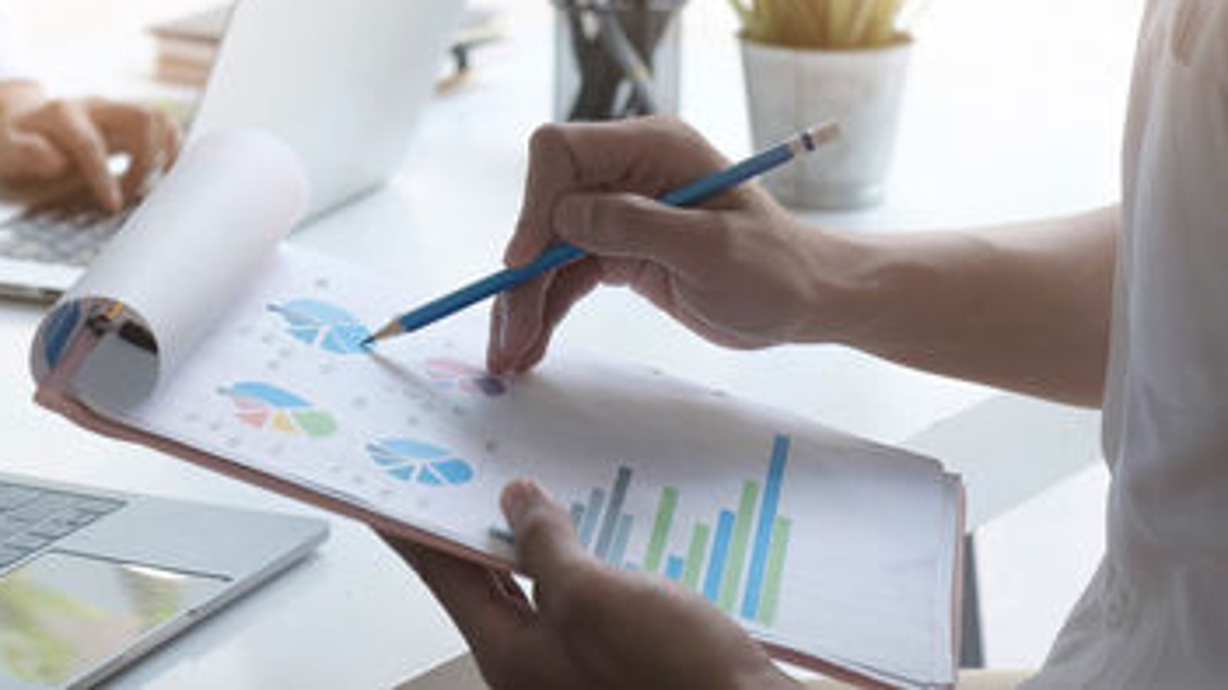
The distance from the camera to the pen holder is 2.2 metres.
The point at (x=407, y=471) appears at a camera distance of 1.6 metres.
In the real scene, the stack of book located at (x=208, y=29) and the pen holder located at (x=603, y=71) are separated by 0.3 metres, point to point.
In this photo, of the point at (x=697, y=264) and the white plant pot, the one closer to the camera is the point at (x=697, y=264).
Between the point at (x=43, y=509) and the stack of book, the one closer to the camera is the point at (x=43, y=509).
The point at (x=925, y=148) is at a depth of 2.2 metres.
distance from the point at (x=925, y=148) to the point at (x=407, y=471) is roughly 0.8 metres
